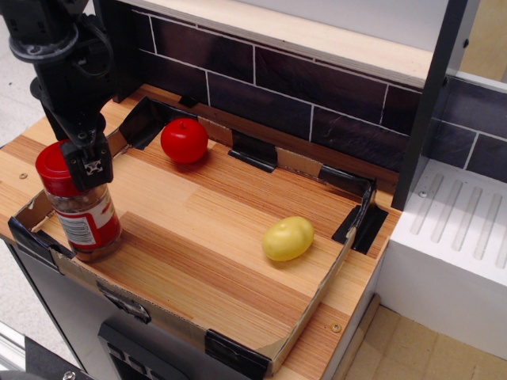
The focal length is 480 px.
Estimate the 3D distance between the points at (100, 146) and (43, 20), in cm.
8.6
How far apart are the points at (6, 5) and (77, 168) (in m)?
0.107
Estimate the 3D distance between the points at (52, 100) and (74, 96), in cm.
1.3
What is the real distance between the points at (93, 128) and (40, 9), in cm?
7.6
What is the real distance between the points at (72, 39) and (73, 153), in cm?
7.1
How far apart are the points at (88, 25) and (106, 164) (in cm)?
9.2
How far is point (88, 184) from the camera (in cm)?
35.4
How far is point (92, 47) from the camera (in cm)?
29.7
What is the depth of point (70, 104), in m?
0.319
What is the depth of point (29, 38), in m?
0.279
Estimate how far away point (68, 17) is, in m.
0.277
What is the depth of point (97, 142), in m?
0.319
